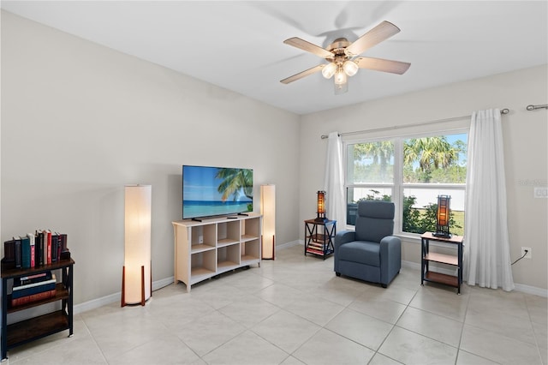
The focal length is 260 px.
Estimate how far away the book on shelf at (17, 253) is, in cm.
196.8
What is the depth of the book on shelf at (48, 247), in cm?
209.6
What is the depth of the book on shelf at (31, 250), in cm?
202.5
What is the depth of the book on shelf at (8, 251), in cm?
196.8
